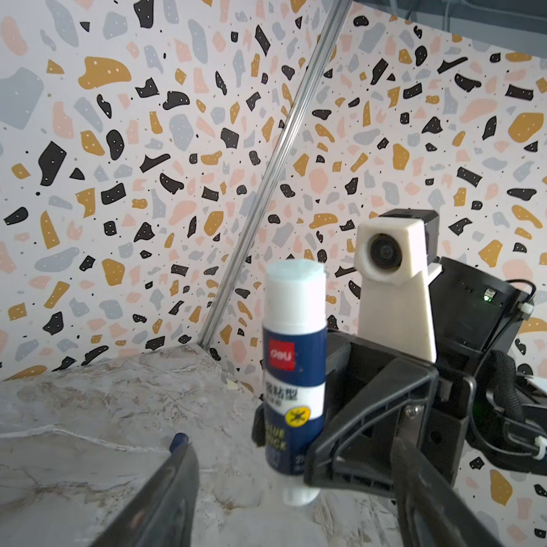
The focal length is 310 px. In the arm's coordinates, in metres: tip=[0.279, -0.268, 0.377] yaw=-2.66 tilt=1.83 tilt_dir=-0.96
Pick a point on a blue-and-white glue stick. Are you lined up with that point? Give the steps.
Blue-and-white glue stick: at (294, 320)
Going straight down, the gripper lands: below the picture
Offset right in the picture ≈ -0.015 m
Offset up in the picture ≈ 0.019 m
Picture right, in the arm's axes = (cos(yaw), sin(yaw)) = (cos(-2.66), sin(-2.66)) = (-0.886, -0.463)
Picture up, in the arm's axes = (-sin(yaw), cos(yaw)) = (0.463, -0.886)
Move = offset right · picture right + offset up · picture up = -0.015 · (-0.886, -0.463) + 0.019 · (0.463, -0.886) = (0.022, -0.010) m
New position = tip + move = (0.279, -0.268) + (0.022, -0.010) = (0.301, -0.278) m
Distance to move = √(0.022² + (-0.010)²) = 0.024 m
Lined up (within 0.02 m)? 0.024 ≥ 0.02, so no
